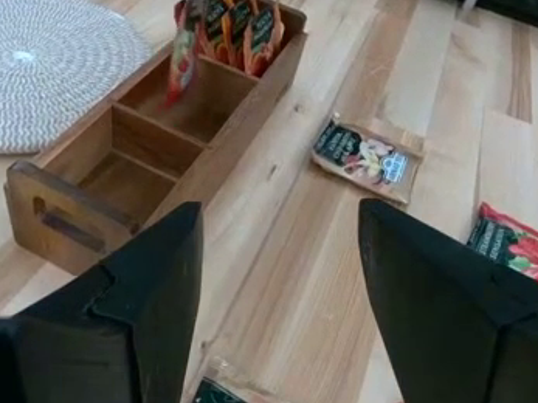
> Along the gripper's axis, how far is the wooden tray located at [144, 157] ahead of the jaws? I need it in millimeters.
Approximately 199 mm.
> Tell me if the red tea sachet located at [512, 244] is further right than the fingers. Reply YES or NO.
YES.
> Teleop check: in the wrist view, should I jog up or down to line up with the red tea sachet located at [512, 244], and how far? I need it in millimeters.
125 mm down.
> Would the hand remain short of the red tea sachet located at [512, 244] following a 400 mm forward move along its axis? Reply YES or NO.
NO.
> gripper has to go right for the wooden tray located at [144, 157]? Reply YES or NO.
NO.
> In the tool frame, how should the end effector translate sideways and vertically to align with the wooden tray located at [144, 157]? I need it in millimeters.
70 mm left and 65 mm down.
